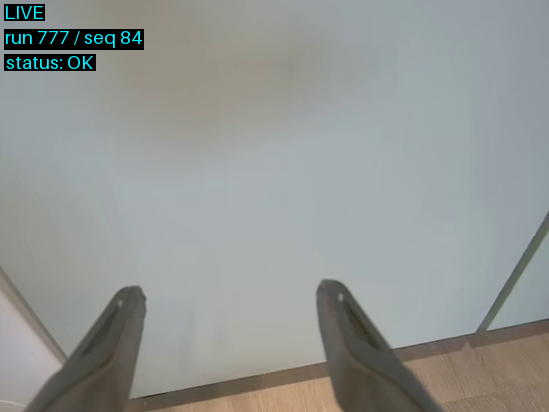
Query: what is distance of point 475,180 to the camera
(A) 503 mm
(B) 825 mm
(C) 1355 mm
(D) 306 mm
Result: D
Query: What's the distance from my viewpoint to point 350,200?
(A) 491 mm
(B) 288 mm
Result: B
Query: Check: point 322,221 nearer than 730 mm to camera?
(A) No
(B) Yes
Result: B
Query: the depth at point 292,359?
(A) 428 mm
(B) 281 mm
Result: A
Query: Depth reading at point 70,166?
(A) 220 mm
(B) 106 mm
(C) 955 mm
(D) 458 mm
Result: A
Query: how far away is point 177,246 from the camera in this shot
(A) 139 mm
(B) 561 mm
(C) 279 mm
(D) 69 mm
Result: C
